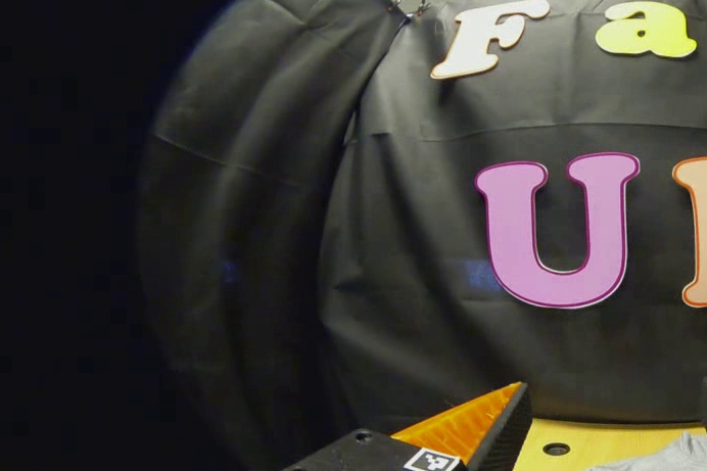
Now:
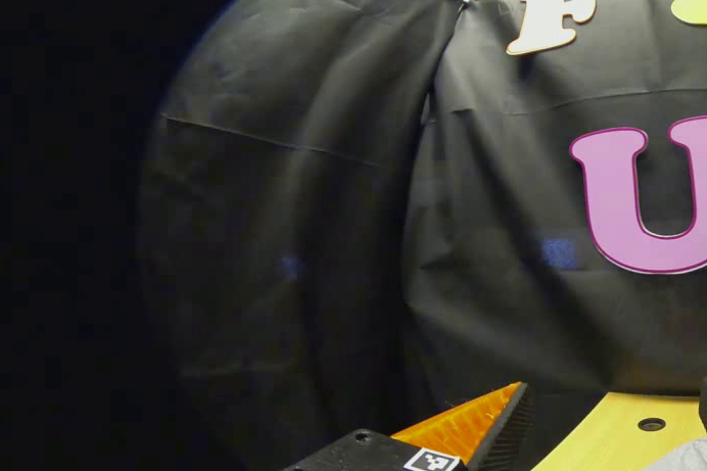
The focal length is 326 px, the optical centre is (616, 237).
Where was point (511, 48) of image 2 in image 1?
[435, 71]
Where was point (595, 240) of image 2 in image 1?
[494, 272]
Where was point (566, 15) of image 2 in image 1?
[493, 39]
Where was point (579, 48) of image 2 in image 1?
[498, 75]
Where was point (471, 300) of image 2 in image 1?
[381, 324]
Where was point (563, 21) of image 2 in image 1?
[489, 46]
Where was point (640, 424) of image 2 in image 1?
[545, 448]
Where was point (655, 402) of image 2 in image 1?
[560, 427]
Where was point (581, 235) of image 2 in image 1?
[482, 266]
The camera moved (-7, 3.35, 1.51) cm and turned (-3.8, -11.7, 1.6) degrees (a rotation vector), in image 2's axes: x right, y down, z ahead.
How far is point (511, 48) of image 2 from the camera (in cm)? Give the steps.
In image 1: (435, 71)
Lens distortion: too large to triangulate
Depth: about 70.3 cm
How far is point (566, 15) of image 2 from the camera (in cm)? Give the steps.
In image 1: (493, 39)
Lens distortion: too large to triangulate
Depth: about 67.9 cm
